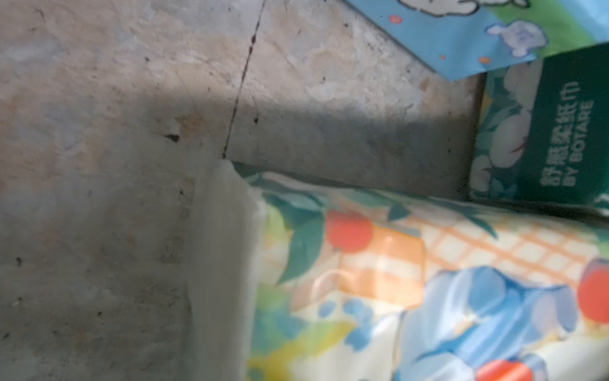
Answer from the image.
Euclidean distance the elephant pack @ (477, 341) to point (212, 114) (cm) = 8.7
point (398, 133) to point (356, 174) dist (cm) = 2.2
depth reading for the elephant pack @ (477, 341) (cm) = 9.5
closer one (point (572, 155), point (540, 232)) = point (540, 232)
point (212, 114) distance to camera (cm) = 10.5
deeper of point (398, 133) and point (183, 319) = point (398, 133)
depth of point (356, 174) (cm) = 13.0
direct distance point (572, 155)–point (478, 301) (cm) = 6.4
